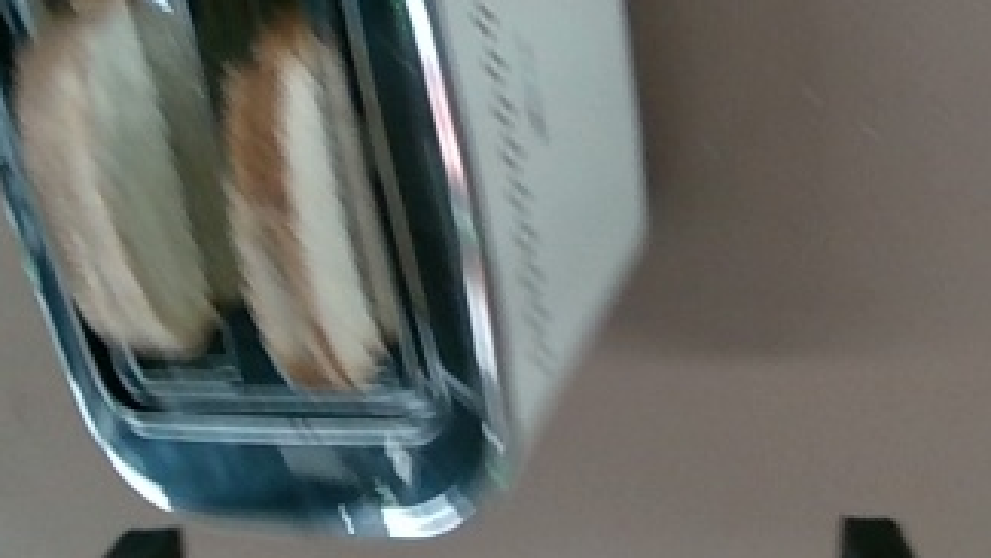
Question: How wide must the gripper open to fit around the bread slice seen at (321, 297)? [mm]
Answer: 37 millimetres.

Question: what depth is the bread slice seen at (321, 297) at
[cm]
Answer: 31 centimetres.

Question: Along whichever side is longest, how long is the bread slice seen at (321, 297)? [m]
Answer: 0.10 metres.

